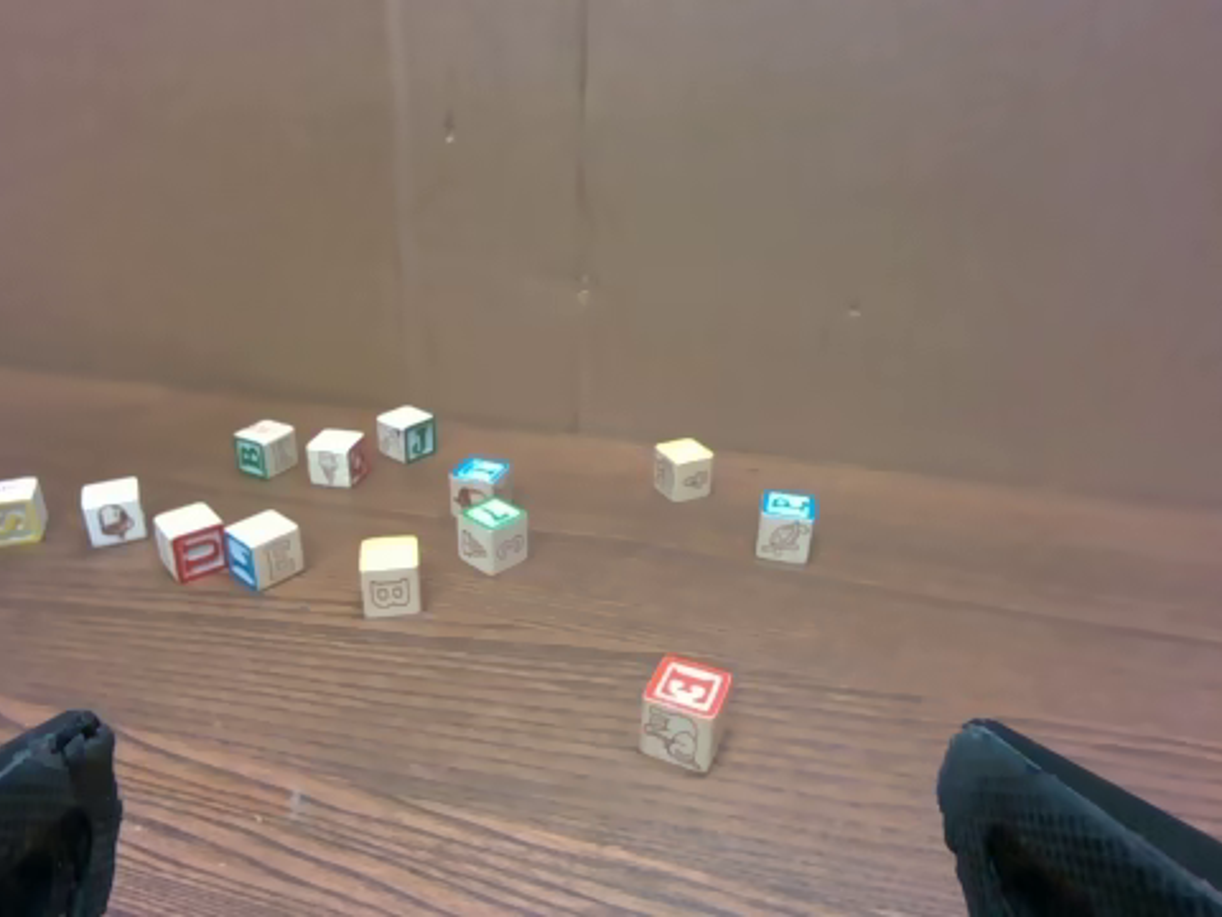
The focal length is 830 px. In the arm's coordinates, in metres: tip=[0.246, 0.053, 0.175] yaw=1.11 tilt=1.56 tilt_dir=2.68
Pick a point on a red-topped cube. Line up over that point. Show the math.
Red-topped cube: pixel (683, 709)
Spot straight below the gripper: below the picture
Offset right in the picture ~ 0.055 m
Offset up in the picture ~ 0.180 m
Picture right, in the arm's axes = (cos(yaw), sin(yaw)) = (cos(1.11), sin(1.11)) = (0.445, 0.896)
Picture up, in the arm's axes = (-sin(yaw), cos(yaw)) = (-0.896, 0.445)
Move = offset right * picture right + offset up * picture up = 0.055 * (0.445, 0.896) + 0.180 * (-0.896, 0.445) = (-0.137, 0.129) m
New position = tip + move = (0.246, 0.053) + (-0.137, 0.129) = (0.109, 0.182) m
Distance to move = sqrt((-0.137)**2 + 0.129**2) = 0.188 m
Lined up already (within 0.02 m)? 0.188 >= 0.02, so no
